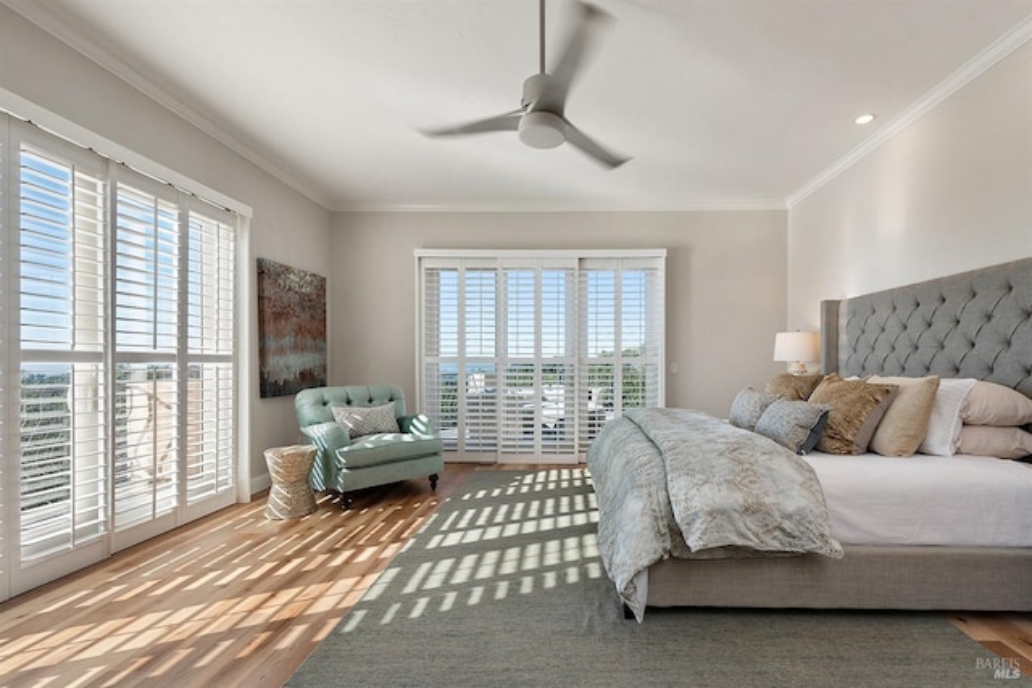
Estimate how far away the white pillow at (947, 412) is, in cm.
230.6
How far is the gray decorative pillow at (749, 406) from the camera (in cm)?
302.1
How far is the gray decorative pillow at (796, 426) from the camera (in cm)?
240.0
